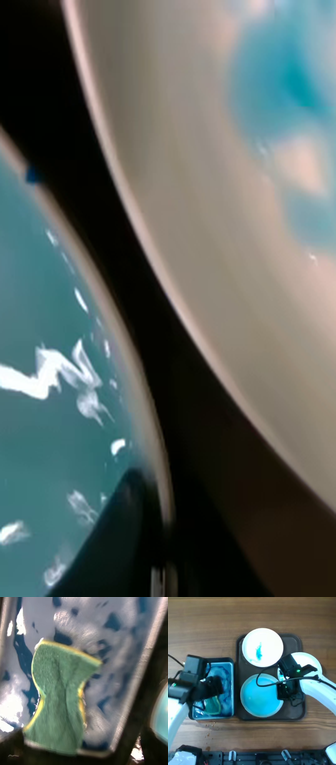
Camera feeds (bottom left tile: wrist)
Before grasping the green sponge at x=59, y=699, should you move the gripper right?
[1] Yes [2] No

2

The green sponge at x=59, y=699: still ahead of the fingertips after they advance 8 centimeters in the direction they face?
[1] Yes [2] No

2

